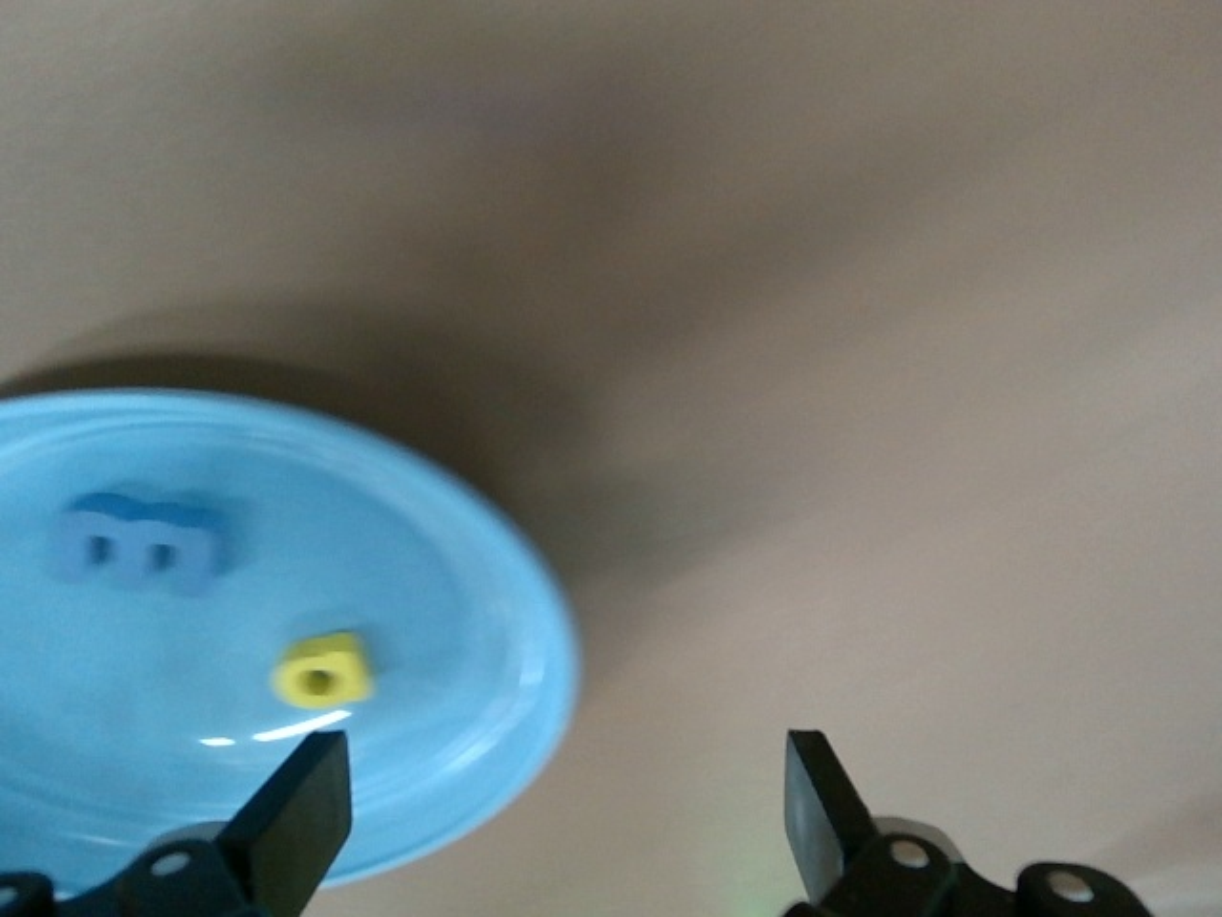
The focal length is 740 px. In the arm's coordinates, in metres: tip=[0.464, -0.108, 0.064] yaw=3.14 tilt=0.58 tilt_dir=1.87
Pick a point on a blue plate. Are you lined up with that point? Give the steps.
Blue plate: at (442, 631)
Spot straight below the gripper: (545, 607)
Error right in the image ≈ -0.031 m
Error up in the image ≈ -0.024 m
Image right, in the arm's axes = (cos(yaw), sin(yaw)) = (cos(3.14), sin(3.14)) = (-1.000, 0.002)
Image up, in the arm's axes = (-sin(yaw), cos(yaw)) = (-0.002, -1.000)
Move = error right * image right + error up * image up = -0.031 * (-1.000, 0.002) + (-0.024) * (-0.002, -1.000) = (0.031, 0.024) m
Goal = tip + move = (0.464, -0.108) + (0.031, 0.024) = (0.495, -0.084) m
Length of the move = sqrt(0.031^2 + 0.024^2) = 0.039 m
Lined up (within 0.02 m)? 0.039 >= 0.02, so no
